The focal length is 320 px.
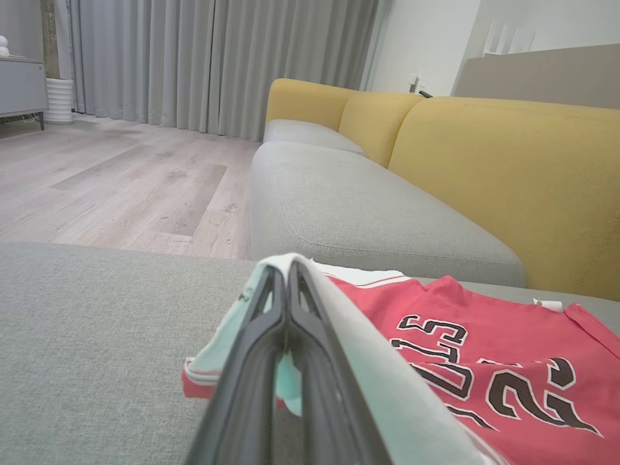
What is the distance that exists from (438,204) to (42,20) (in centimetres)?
319.6

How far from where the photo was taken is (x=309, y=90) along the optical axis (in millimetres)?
2636

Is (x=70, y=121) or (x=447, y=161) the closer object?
(x=447, y=161)

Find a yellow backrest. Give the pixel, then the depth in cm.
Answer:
(542, 188), 75.8 cm

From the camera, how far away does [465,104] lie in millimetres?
1181

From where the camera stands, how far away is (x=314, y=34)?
3198 millimetres

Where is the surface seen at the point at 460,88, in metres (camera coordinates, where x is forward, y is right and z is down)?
(1.702, 0.770, -0.741)

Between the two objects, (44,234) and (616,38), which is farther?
(616,38)

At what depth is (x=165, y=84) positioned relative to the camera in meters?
3.156

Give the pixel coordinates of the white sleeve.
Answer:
(374,361)

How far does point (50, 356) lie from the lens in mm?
201

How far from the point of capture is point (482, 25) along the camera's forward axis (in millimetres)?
1627

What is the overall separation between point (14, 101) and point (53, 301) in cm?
253.0

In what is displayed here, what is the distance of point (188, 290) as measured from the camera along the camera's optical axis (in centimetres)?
30.8

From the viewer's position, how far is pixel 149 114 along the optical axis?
3.234 metres

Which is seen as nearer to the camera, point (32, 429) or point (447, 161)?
point (32, 429)

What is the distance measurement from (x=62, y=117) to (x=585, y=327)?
3383mm

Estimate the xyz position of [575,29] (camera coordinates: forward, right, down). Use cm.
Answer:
(138.0, 111.4, -85.5)

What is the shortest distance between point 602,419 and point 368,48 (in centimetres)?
368.4
